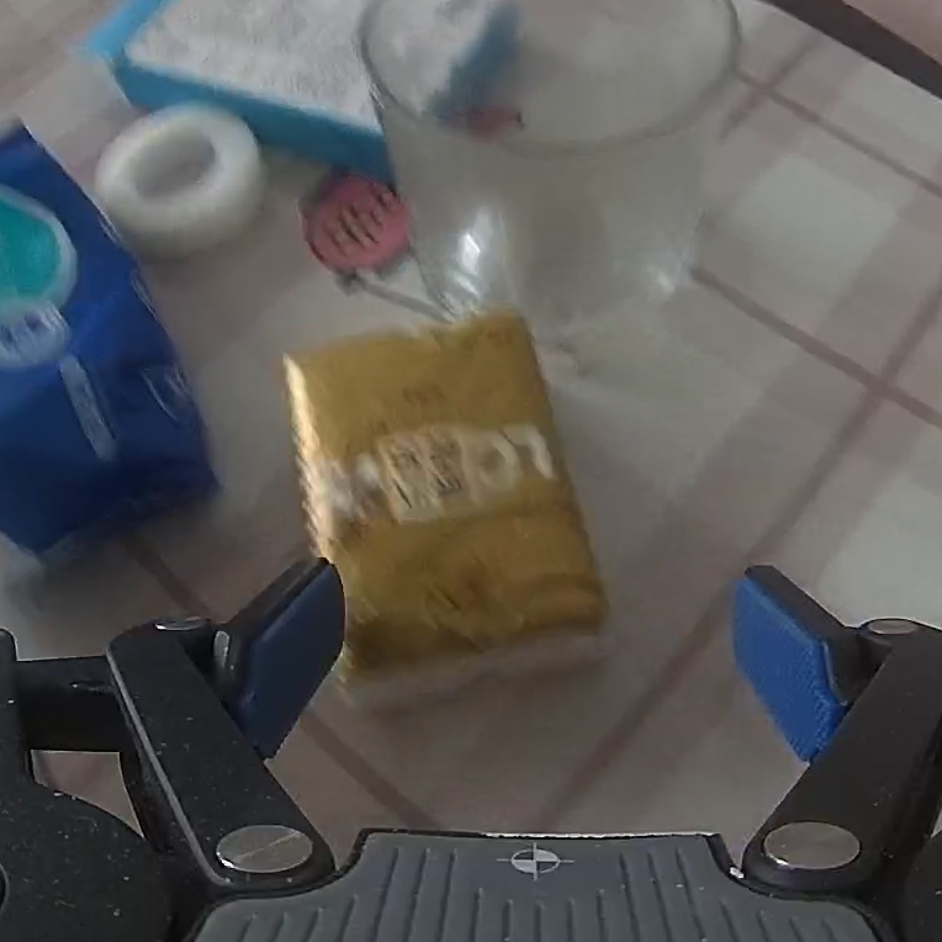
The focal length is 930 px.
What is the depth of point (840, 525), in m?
0.187
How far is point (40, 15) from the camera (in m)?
0.292
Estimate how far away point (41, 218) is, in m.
0.207
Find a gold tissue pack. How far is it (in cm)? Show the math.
Position in the image: (444, 393)
Edge pixels: (415, 333), (475, 666)
Apparent size = √((475 - 415)² + (666 - 333)²) = 338 px
True size ≈ 6.3 cm
Depth = focal length × true size / apparent size = 930 × 6.3 / 338 = 17.3 cm
